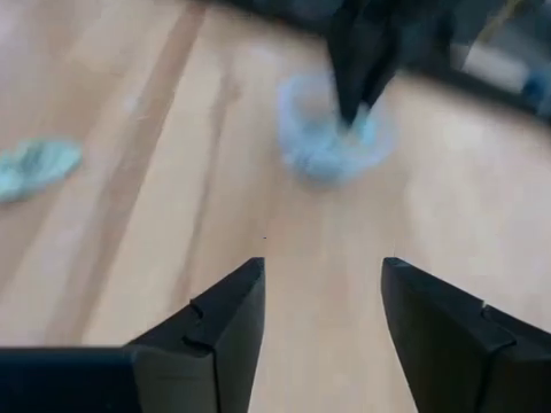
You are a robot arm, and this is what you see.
Which way would a fan aimed from the loose packet at (32, 169) at the cup at (333, 130) push the air, left or right as seen by the camera?
right
Poking the loose packet at (32, 169) so it drifts toward the cup at (333, 130): right or left side, as the camera sees it?
left
